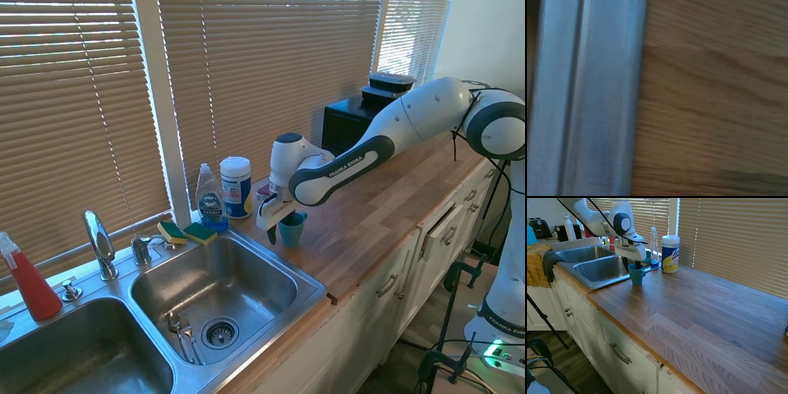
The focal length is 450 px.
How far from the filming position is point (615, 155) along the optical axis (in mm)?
181

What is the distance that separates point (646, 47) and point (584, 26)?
0.029 m

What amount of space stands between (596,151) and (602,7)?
0.059 metres

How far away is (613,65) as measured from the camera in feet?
0.605

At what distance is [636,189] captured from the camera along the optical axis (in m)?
0.189

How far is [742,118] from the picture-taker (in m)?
0.197

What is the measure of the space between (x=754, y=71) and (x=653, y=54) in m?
0.044

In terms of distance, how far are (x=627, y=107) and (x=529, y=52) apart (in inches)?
8.71

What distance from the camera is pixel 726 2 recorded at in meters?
0.202

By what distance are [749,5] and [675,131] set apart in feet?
0.212

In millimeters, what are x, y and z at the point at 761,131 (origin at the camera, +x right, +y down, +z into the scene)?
(44, 14, 197)

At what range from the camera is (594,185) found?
0.178 metres

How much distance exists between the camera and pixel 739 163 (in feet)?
0.637

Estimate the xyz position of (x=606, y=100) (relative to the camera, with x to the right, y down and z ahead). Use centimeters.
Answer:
(-2.1, 0.1, 18.3)

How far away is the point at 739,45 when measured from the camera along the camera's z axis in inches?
7.88

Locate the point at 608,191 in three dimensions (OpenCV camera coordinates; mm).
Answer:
(-19, 37, 179)

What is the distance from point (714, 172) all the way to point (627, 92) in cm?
5.0

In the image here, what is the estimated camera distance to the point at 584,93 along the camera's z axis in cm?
18.2
